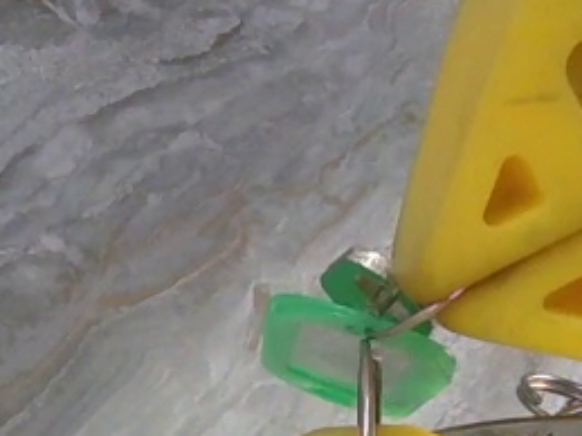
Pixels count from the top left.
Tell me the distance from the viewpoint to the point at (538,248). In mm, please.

Roughly 79 mm.

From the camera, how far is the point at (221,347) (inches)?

Roughly 11.1 in.

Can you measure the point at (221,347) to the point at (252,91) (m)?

Roughly 0.107 m.

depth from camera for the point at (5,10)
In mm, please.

Roughly 349 mm.

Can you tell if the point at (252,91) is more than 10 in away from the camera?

Yes.

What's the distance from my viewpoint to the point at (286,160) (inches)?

Roughly 12.7 in.

